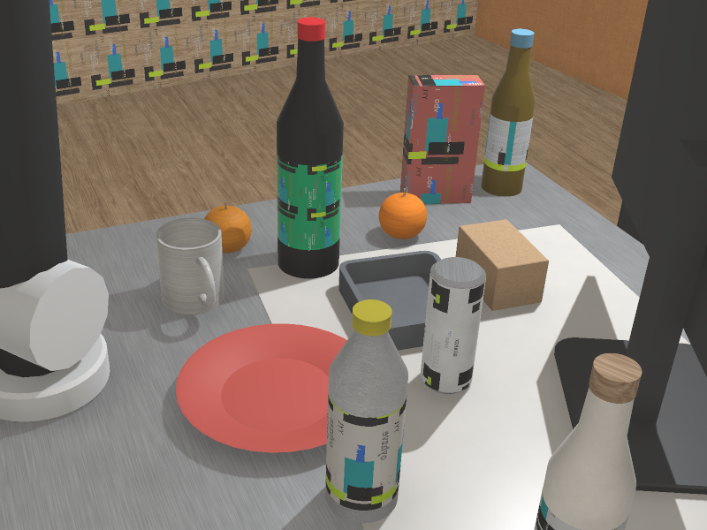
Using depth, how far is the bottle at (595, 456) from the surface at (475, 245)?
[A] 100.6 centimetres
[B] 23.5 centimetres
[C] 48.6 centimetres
C
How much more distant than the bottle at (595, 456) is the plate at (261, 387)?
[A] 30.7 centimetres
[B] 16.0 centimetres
A
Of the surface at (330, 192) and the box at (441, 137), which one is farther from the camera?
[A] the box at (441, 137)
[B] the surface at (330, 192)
A
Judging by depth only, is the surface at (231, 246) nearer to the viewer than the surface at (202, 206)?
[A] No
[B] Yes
B
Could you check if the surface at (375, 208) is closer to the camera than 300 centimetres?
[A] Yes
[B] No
A
